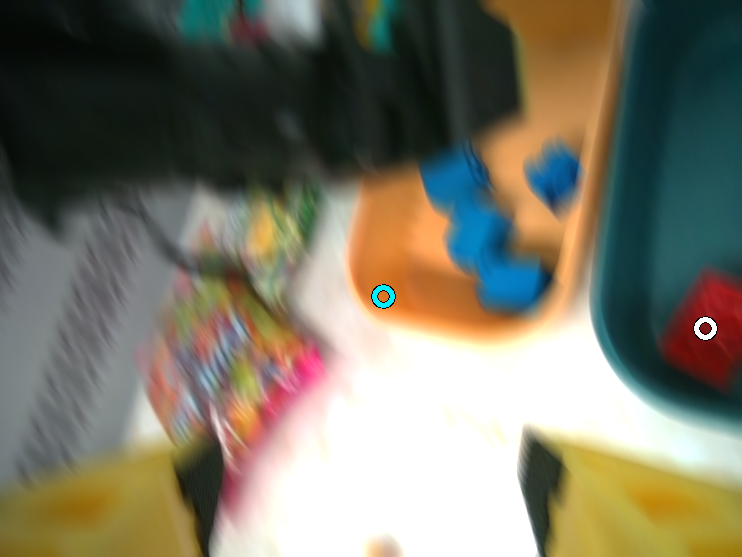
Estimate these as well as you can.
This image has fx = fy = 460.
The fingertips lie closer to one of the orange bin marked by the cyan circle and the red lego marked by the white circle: the red lego.
